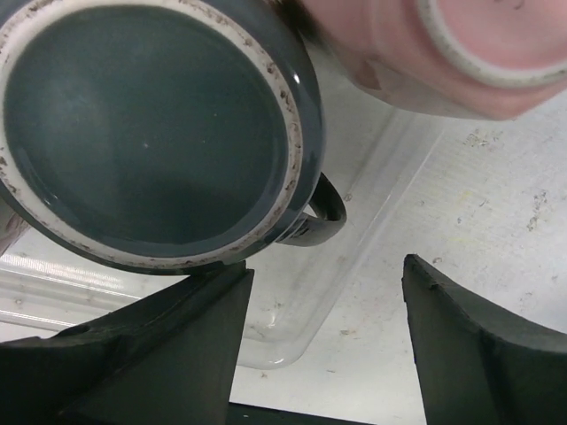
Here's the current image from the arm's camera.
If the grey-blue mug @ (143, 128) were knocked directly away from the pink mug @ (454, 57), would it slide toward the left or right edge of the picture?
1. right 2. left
2.
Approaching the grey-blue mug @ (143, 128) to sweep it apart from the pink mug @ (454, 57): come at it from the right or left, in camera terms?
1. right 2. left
1.
